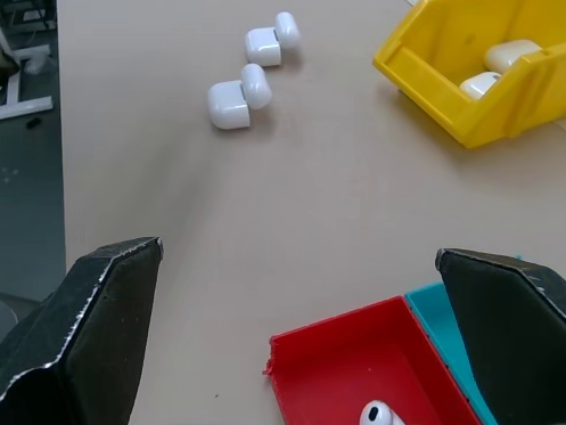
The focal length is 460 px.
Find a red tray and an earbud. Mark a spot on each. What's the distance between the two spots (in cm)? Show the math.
Red tray: at (360, 357), depth: about 23.0 cm
Earbud: at (380, 421), depth: about 20.1 cm
Difference across the image: about 2.0 cm
Depth difference = 23.0 - 20.1 = 2.9 cm
Straight-line distance = sqrt(difference across the image^2 + depth difference^2) = sqrt(2.0^2 + 2.9^2) = 3.5 cm
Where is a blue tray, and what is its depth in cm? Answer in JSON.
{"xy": [428, 301], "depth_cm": 23.1}
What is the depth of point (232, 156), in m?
0.347
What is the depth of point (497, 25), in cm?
39.7
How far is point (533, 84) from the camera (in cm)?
29.9
